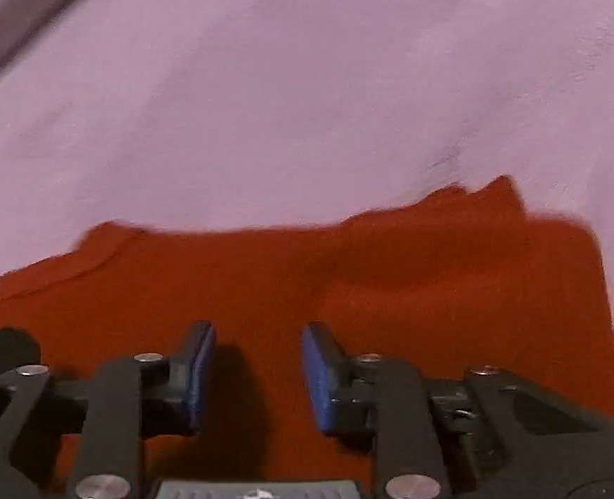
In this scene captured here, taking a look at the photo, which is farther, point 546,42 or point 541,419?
point 546,42

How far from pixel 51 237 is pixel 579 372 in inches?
11.09

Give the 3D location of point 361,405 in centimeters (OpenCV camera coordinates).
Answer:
(1.0, 2.9, 9.4)

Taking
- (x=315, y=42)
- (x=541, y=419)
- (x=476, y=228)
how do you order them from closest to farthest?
(x=541, y=419) < (x=476, y=228) < (x=315, y=42)

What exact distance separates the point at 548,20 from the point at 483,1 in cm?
3.3

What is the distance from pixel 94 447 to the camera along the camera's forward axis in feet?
0.21

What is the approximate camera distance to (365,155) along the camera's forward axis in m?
0.21

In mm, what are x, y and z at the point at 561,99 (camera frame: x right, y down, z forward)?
(97, -54, 177)

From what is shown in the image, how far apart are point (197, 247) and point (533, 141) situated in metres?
0.13

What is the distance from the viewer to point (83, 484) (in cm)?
5.6

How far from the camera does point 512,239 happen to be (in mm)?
149

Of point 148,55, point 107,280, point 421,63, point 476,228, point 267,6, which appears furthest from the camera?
point 148,55

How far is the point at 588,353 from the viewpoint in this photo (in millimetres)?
115

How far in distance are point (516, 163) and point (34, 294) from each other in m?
0.19

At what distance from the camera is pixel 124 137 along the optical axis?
292 mm

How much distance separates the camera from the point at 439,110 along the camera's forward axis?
0.20 meters

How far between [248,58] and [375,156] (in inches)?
4.17

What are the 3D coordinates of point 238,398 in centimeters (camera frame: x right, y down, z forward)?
(-1.9, 4.3, 14.5)

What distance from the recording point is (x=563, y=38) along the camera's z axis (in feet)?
0.60

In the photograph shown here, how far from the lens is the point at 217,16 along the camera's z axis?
296 mm

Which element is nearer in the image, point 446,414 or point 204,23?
point 446,414

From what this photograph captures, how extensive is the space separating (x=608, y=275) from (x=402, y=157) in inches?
3.56

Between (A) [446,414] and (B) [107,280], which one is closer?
(A) [446,414]
